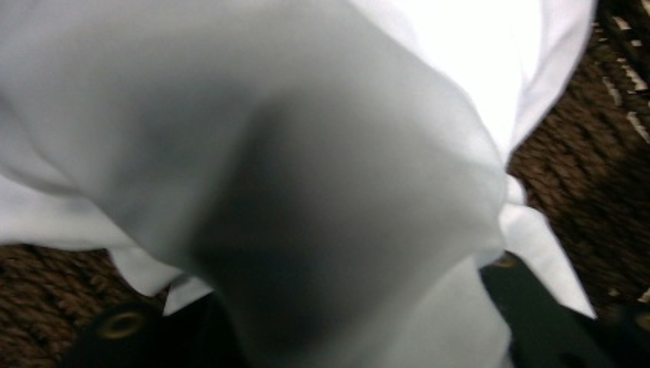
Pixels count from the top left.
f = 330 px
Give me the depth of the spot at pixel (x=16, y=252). 115 millimetres
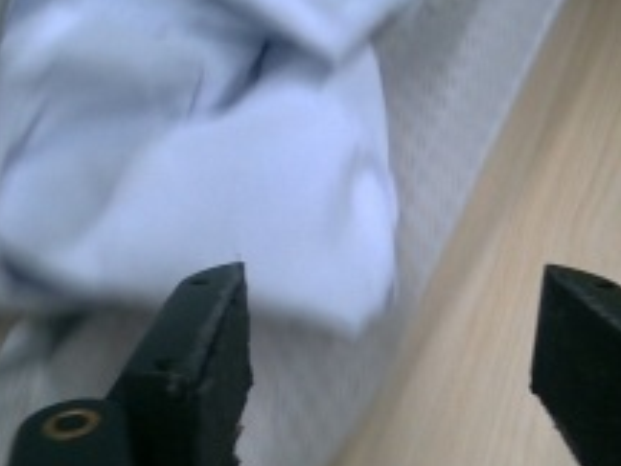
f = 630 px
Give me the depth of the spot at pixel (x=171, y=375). 70 millimetres
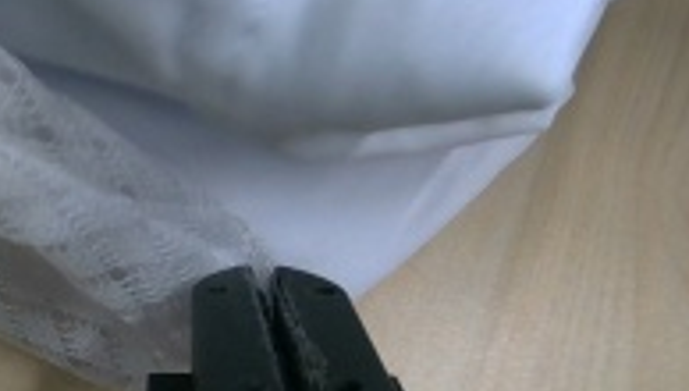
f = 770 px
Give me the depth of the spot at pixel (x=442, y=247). 149 millimetres
